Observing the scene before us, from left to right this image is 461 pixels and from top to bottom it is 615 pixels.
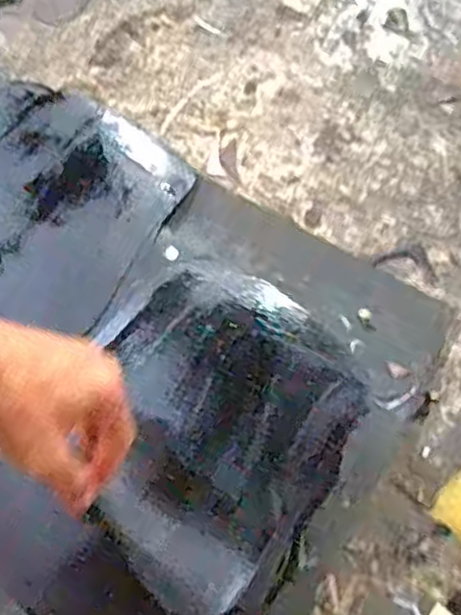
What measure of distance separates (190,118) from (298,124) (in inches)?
4.26

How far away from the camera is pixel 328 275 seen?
669mm

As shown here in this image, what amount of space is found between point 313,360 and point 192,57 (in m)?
0.370

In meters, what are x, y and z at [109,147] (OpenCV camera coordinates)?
(-0.114, -0.151, 0.653)

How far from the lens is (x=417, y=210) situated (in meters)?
0.710

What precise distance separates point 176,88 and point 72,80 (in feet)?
0.348

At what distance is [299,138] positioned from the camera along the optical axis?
28.24 inches

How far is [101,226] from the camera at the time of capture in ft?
2.057

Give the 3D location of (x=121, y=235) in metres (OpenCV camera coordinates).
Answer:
(-0.099, -0.065, 0.630)

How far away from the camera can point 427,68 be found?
29.94 inches

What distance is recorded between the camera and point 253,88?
28.78 inches

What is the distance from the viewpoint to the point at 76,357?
38.0 cm

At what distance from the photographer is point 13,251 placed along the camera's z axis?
23.55 inches

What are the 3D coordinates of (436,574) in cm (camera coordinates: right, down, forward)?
(7.8, 10.4, 30.8)

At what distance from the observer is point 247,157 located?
704 mm

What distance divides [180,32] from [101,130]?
6.36 inches

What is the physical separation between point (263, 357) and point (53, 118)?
0.305m
